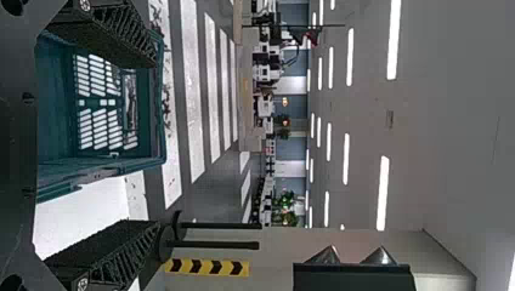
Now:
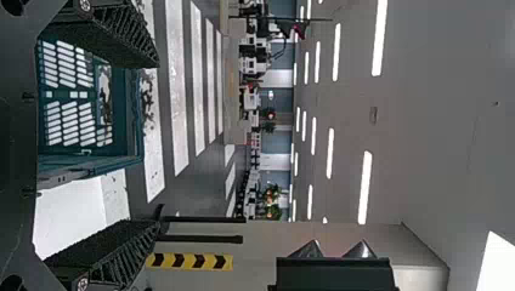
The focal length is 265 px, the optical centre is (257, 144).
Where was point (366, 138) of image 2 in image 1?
[383, 143]
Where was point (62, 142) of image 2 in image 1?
[93, 146]
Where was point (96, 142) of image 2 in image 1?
[123, 145]
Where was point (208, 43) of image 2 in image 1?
[222, 52]
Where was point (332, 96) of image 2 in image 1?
[346, 101]
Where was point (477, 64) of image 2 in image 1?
[498, 64]
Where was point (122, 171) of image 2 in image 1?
[141, 178]
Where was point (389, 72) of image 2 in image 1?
[405, 75]
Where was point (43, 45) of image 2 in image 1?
[77, 59]
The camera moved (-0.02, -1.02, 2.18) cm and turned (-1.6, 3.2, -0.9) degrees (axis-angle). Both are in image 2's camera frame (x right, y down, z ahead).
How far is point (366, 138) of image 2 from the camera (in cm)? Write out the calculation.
Same point in image 1: (383, 143)
Lens distortion: small
With the camera's turn undone = (383, 143) rotated by (1.6, -3.2, 0.9) degrees = (365, 138)
Disparity in x = 365 - 366 = -1 px, too small to triangulate
Estimated depth ≈ 425.5 cm
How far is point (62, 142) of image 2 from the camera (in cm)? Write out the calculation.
Same point in image 1: (93, 146)
Lens distortion: small
With the camera's turn undone = (93, 146) rotated by (1.6, -3.2, 0.9) degrees = (72, 136)
Disparity in x = 72 - 62 = 10 px
Pixels from centre = 72 - 257 = -185 px
Depth = (focal length * move right - pixels from centre * move ahead) / disparity = (265 * (-0.02) - (-185) * 2.18) / 10 = (-5.3 - (-403.3)) / 10 = 398 / 10 = 39.8 cm
